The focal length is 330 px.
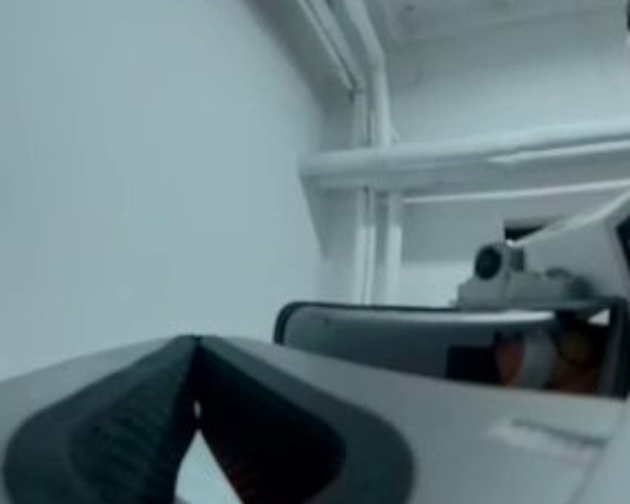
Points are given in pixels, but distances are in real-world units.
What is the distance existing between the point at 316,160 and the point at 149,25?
4.195ft

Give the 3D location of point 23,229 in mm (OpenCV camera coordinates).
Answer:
(-696, -21, 612)

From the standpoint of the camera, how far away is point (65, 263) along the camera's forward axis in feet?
2.414

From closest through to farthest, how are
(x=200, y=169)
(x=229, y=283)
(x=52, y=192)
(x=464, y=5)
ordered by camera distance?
(x=52, y=192) → (x=200, y=169) → (x=229, y=283) → (x=464, y=5)

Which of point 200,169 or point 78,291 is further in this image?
point 200,169

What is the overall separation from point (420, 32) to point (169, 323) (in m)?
2.468

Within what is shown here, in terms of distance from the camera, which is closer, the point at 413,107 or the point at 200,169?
the point at 200,169

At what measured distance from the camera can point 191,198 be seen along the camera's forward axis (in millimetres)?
1189

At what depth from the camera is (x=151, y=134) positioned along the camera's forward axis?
977 millimetres

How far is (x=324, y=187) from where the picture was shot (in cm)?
225.4

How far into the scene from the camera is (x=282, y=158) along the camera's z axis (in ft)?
6.049

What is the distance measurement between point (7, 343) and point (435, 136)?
2.308 meters

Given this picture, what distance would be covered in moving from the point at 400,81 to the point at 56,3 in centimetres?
215.5

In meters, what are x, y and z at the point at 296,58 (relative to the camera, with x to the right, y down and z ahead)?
(-0.054, -1.251, 2.014)

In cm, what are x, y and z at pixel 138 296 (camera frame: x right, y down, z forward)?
(-54.9, 16.5, 98.9)

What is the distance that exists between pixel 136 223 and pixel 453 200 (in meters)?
1.961

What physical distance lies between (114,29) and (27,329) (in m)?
0.965

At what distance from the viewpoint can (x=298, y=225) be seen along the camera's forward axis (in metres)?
2.066

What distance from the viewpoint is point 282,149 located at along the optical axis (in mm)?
1851

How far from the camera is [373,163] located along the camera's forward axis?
1.893 m

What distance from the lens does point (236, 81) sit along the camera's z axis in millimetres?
1411

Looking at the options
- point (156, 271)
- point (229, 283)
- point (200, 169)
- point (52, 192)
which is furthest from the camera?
point (229, 283)
